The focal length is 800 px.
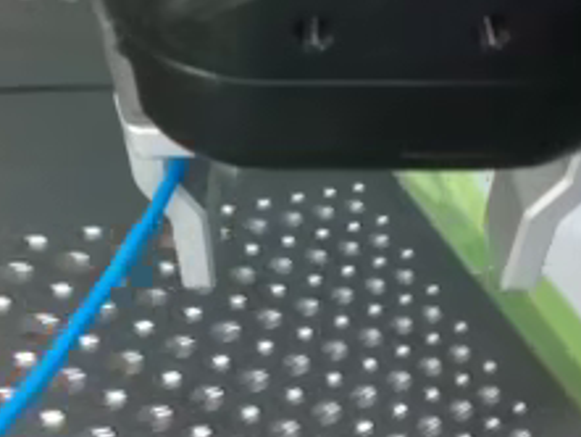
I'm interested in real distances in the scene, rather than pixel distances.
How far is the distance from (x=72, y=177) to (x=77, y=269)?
41 millimetres

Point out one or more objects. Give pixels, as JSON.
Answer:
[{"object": "blue cable", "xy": [61, 348]}]

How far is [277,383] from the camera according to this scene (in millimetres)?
269

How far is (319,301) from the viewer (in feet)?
1.003

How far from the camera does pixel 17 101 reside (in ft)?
0.976

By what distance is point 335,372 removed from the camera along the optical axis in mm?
286

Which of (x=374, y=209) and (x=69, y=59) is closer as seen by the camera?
(x=69, y=59)

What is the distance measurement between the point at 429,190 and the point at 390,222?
0.147ft

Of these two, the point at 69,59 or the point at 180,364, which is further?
the point at 69,59

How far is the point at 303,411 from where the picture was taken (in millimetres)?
267

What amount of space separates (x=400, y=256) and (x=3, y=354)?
179 mm

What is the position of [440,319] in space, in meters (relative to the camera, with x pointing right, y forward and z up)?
(0.063, 0.335, -0.043)

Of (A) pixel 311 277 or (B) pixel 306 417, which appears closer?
(B) pixel 306 417

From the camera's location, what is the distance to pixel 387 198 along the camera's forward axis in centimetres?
37.4

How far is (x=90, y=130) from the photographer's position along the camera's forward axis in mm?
307

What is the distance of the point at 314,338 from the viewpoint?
0.292 metres

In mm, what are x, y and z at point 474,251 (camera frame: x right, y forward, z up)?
(88, 382, -16)

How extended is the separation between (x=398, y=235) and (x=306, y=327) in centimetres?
8.5
